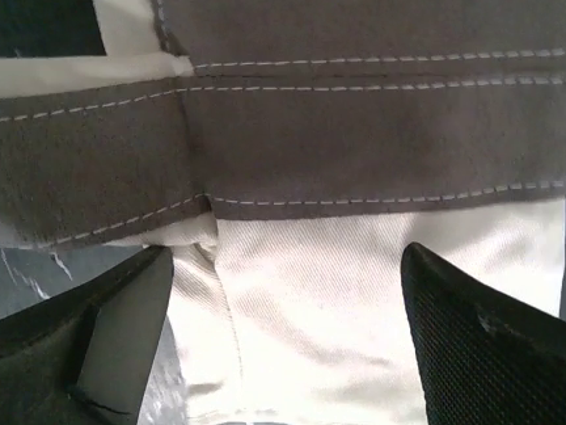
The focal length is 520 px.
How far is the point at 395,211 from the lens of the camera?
15.3 centimetres

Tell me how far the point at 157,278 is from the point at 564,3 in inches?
5.26

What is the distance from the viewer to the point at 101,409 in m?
0.097

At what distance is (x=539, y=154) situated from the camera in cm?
15.1

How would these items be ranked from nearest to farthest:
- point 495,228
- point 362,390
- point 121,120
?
point 121,120, point 495,228, point 362,390

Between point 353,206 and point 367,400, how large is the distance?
72 mm

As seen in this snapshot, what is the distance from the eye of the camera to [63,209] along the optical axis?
13.2 cm

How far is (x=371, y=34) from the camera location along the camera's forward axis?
0.450ft

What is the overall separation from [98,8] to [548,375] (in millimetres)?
136

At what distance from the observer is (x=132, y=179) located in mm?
139

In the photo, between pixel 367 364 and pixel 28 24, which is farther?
pixel 367 364

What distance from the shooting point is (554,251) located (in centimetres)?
16.2

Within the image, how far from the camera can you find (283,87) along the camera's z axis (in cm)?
14.2

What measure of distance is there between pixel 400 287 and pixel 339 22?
8.1cm

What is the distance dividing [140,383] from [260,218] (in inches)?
2.16

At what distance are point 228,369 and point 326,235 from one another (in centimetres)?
6.1

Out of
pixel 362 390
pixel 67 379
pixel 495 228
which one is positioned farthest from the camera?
pixel 362 390

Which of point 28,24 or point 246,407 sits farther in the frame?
point 246,407

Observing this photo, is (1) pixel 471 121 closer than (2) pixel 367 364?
Yes

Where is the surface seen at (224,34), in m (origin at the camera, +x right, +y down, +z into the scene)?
(-0.016, -0.048, 0.138)

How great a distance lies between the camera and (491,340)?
8.4 centimetres

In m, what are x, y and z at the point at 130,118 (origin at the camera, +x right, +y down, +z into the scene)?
(-0.041, -0.025, 0.137)

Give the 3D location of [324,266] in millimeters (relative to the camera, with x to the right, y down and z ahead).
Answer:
(12, 16, 156)
